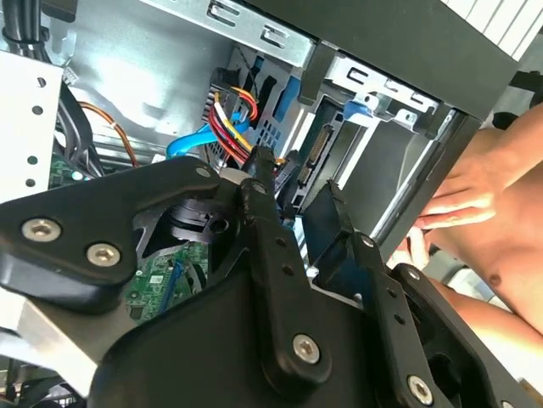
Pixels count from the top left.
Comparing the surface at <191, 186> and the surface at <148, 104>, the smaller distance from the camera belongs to the surface at <191, 186>.
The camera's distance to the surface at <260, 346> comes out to 2.6 inches.
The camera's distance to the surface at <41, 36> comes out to 5.0 inches.
